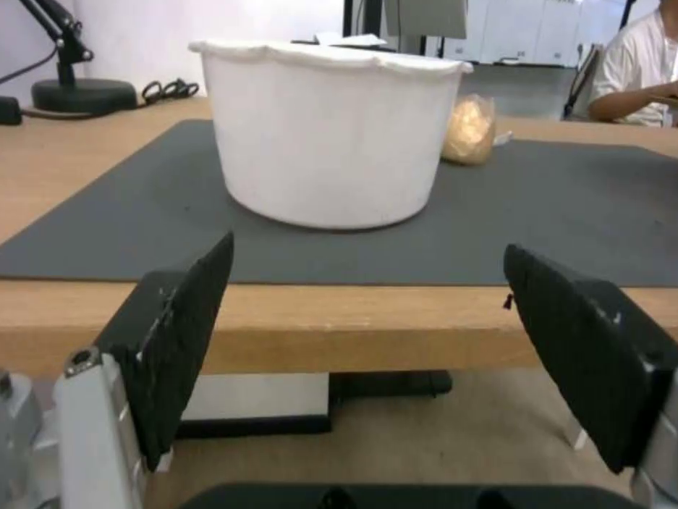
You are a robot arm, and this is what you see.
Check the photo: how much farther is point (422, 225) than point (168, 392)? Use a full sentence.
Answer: The additional distance from the camera to point (422, 225), beyond point (168, 392), is 22.5 cm.
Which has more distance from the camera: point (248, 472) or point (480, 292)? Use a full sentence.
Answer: Out of point (480, 292) and point (248, 472), the one further from the camera is point (248, 472).
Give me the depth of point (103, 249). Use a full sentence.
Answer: The distance between the camera and point (103, 249) comes out to 23.9 cm.
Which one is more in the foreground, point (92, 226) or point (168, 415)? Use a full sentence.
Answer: Comparing point (92, 226) with point (168, 415), the nearer to the camera is point (168, 415).
